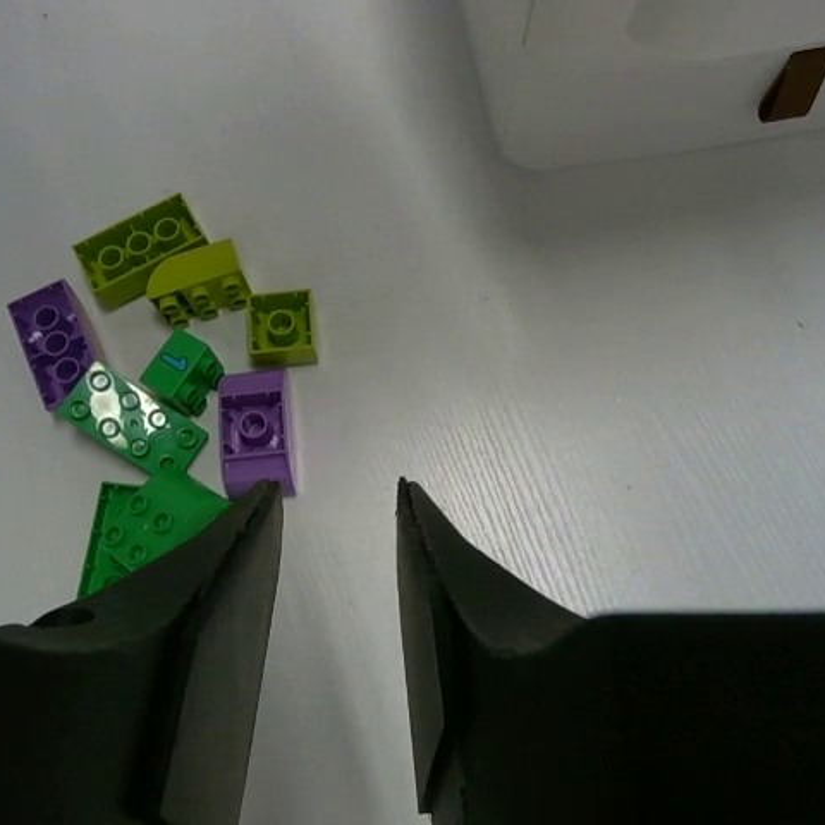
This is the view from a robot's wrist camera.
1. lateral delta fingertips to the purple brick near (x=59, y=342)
Left by 15.1 centimeters.
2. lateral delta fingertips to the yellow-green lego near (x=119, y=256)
Left by 12.5 centimeters.
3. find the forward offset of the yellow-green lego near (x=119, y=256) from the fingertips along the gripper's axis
20.8 centimeters.
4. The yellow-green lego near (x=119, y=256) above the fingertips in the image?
Yes.
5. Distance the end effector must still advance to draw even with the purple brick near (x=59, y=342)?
16.3 centimeters.
